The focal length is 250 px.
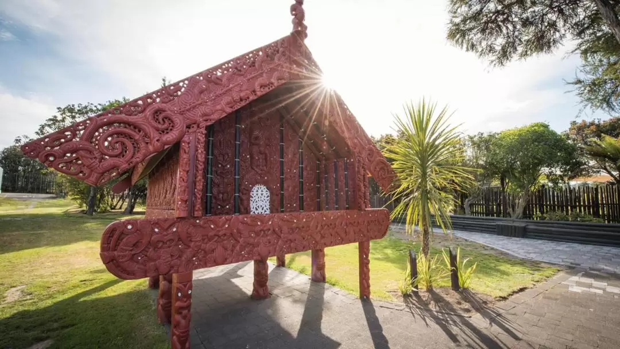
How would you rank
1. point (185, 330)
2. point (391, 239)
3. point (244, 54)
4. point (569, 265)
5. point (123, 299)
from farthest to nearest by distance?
point (391, 239), point (569, 265), point (123, 299), point (244, 54), point (185, 330)

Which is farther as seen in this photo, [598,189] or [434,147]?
[598,189]

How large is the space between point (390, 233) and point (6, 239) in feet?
52.1

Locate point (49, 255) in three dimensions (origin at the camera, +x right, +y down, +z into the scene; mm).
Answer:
(-8065, 2511, 7875)

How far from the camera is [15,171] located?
158 ft

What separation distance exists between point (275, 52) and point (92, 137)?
234 cm

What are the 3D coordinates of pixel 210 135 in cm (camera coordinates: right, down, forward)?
(-136, -54, 348)

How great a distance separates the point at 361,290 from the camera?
4.54 meters

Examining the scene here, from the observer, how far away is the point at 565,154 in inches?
535

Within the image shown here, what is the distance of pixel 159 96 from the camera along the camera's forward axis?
2727 mm

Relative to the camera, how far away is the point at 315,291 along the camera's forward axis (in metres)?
5.04

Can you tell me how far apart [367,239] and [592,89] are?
34.8 ft

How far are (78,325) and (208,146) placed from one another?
3.27 meters

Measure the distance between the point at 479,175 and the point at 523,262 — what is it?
1117cm

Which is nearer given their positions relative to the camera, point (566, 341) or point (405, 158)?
point (566, 341)

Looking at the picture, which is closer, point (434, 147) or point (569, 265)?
point (434, 147)

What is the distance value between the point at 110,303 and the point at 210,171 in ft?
11.5

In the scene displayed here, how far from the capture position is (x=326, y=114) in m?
4.05

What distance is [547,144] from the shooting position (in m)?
13.8

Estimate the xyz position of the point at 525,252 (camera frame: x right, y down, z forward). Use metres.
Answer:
(7.02, 2.55, 8.30)

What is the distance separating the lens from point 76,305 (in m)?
4.47

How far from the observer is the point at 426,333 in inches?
134

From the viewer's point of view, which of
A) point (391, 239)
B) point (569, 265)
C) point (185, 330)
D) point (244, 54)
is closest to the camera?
point (185, 330)
